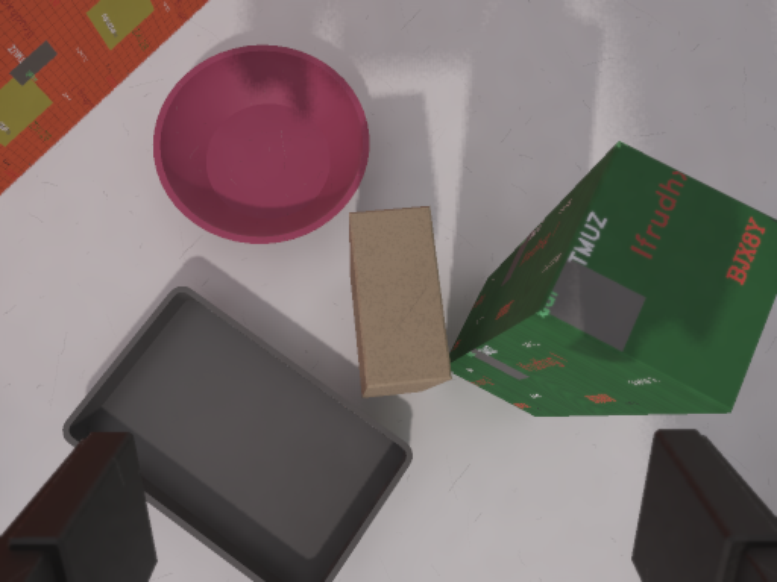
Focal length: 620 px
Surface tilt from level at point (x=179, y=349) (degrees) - 0 degrees
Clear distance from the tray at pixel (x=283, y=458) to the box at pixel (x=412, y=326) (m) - 0.005 m
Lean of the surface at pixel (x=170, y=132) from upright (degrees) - 27 degrees
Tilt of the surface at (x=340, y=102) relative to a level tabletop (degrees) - 60 degrees
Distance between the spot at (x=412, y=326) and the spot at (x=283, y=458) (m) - 0.106 m
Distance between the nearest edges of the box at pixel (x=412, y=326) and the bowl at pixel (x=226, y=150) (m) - 0.019 m
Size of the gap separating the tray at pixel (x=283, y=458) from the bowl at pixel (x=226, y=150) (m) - 0.024 m
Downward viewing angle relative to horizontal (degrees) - 78 degrees
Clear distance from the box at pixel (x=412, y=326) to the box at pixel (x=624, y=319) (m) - 0.010 m
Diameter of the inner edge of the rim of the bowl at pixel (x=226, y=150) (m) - 0.086 m
